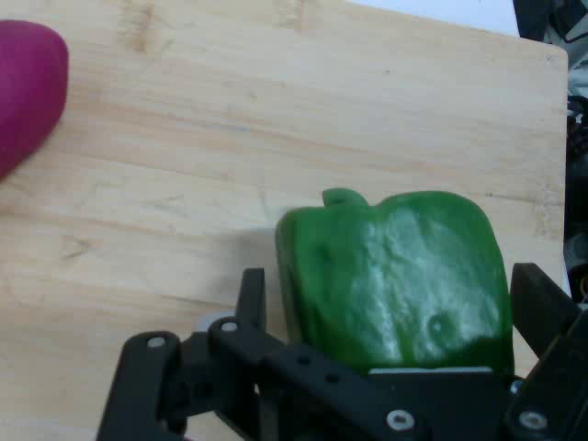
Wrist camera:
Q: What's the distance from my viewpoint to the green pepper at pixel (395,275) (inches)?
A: About 6.2 inches
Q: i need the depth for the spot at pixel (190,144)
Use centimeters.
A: About 22.0 centimeters
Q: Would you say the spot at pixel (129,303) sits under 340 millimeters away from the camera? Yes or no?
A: Yes
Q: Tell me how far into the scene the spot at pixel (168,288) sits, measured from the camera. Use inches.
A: About 8.0 inches
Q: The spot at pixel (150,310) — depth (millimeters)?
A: About 201 millimeters
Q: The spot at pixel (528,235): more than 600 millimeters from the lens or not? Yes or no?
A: No
